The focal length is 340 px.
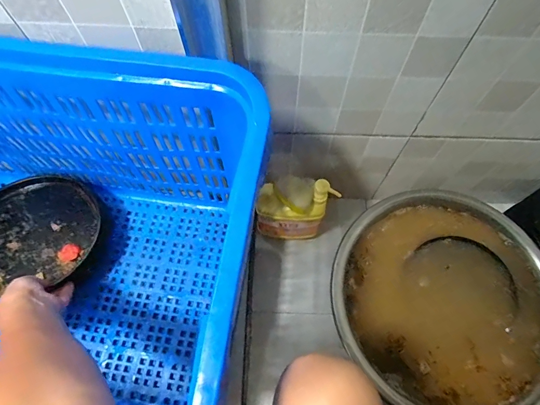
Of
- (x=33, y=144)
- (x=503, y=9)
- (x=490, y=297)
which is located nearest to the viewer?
(x=503, y=9)

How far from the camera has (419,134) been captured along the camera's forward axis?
65.0cm

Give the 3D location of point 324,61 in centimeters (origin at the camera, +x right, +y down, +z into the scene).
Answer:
(8.0, -20.7, 49.9)

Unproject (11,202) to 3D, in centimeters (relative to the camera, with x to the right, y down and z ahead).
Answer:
(-47.3, -0.1, 64.3)

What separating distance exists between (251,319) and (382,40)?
23.71 inches

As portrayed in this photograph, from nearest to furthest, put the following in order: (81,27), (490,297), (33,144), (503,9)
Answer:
(503,9), (81,27), (33,144), (490,297)

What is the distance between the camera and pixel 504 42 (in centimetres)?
46.8

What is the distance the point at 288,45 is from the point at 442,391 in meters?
0.661

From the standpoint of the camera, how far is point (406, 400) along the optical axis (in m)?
0.604

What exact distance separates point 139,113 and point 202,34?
0.443 feet

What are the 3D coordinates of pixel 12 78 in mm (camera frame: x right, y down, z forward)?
(-334, -161, 454)

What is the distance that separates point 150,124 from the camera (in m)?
0.487

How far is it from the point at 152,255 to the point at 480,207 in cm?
71.3

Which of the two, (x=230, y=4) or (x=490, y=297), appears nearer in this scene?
(x=230, y=4)

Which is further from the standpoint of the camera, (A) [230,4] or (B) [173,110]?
(B) [173,110]

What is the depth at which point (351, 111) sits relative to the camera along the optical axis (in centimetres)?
59.4

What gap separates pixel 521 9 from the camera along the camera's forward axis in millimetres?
416

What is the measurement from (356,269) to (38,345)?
0.557 meters

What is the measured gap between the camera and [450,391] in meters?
0.626

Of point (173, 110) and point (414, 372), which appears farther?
point (414, 372)

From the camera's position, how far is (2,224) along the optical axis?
627mm

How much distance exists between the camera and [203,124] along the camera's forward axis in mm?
479

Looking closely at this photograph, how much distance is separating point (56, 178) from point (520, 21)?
0.787 meters
